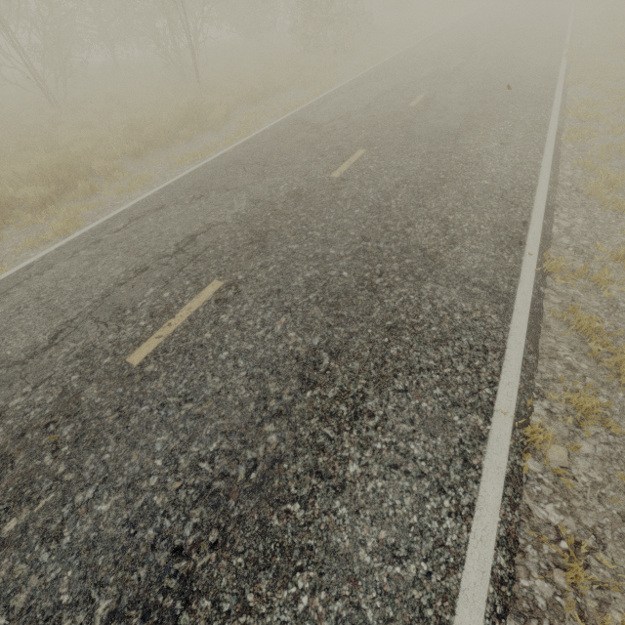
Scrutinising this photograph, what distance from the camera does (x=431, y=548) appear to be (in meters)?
2.23

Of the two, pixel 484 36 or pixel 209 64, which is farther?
pixel 209 64

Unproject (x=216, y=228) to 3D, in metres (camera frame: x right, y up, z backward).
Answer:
(-1.64, 1.44, -5.34)

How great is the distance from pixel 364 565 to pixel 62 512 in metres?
2.39

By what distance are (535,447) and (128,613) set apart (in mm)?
3353

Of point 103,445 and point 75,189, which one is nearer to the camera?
point 103,445

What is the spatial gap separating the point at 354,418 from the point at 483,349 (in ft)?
5.34

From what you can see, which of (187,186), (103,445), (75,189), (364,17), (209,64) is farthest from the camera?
(364,17)

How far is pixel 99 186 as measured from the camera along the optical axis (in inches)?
306

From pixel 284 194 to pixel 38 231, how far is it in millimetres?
5124

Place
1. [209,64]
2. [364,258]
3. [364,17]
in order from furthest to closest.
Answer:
[364,17]
[209,64]
[364,258]

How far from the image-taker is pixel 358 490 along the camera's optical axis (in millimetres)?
2490

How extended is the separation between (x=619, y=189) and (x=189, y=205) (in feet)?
25.9

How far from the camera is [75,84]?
16.6 metres

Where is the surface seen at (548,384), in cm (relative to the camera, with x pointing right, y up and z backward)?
(238, -72, -315)

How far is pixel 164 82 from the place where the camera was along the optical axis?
14375mm

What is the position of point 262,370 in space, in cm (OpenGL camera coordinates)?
(-53, -61, -328)

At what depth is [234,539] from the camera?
7.59 ft

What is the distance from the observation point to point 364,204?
17.9 ft

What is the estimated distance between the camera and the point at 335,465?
2.62m

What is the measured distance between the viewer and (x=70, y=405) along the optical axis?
3.17 meters

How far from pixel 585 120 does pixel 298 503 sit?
35.6 feet
